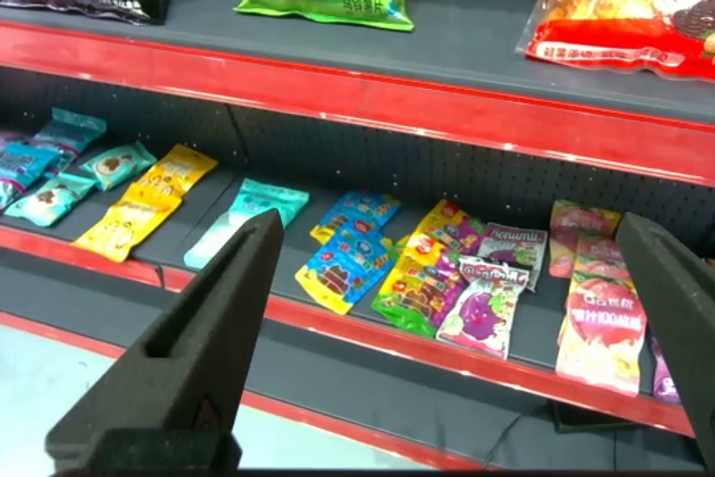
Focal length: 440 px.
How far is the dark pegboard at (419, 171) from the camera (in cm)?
79.3
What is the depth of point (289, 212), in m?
0.780
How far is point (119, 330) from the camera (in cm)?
127.0
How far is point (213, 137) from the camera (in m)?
0.876
